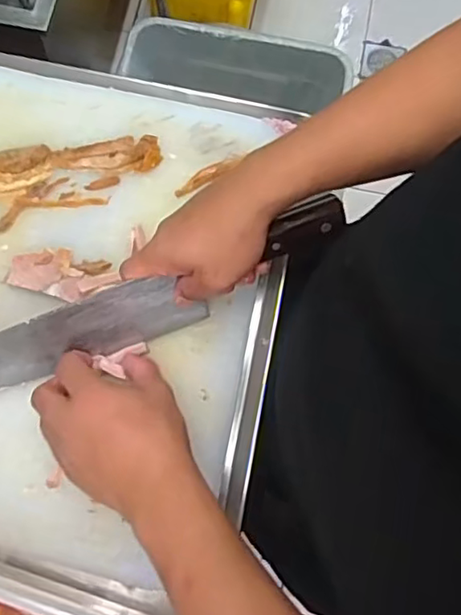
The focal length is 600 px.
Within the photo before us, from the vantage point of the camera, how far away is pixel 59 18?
1.37m

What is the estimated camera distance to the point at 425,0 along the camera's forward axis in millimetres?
1479

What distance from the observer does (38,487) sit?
49.3 cm

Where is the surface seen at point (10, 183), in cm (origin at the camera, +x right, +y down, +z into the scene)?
(-19.8, -11.2, 51.2)

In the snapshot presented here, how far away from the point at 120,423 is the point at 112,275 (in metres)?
0.14

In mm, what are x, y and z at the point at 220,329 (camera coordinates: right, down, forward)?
(-11, 13, 520)

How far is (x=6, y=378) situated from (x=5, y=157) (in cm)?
19.0

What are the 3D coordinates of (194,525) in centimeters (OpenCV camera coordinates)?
(-2.4, 12.6, 39.3)

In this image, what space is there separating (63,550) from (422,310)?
35.8 cm

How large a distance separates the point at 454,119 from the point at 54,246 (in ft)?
1.11

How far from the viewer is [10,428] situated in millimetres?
495

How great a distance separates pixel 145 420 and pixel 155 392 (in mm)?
27

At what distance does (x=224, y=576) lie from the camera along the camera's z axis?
38.0cm

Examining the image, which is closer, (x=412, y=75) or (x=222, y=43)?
(x=412, y=75)

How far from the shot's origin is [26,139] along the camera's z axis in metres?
0.52

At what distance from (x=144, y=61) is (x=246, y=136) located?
1.883 ft

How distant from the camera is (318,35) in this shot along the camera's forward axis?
1.52 m

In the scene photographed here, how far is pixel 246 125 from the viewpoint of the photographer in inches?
21.29

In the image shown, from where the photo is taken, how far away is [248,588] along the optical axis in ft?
1.25
